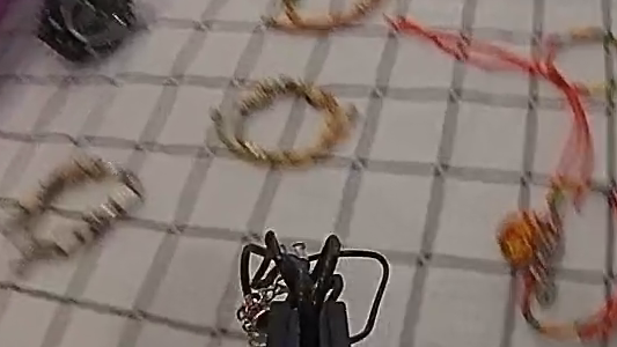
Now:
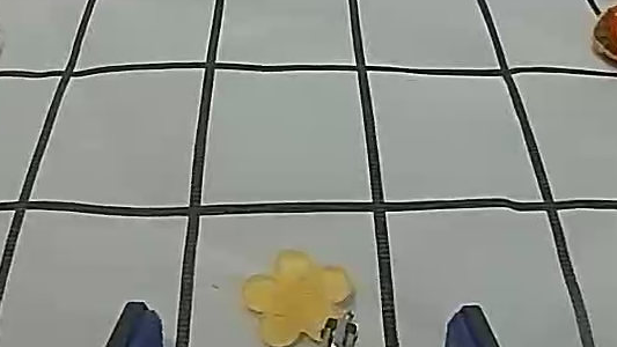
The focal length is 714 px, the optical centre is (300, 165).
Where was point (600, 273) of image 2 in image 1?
out of view
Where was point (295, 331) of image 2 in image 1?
out of view
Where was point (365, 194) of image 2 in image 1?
hidden
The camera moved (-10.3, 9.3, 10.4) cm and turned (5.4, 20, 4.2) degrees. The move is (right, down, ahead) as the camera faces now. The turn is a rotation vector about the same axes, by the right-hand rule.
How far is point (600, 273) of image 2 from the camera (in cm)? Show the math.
Match in image 1: out of view, so can't triangulate
Depth: about 14.0 cm
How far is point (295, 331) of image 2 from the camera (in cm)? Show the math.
Match in image 1: out of view, so can't triangulate
Depth: about 13.1 cm
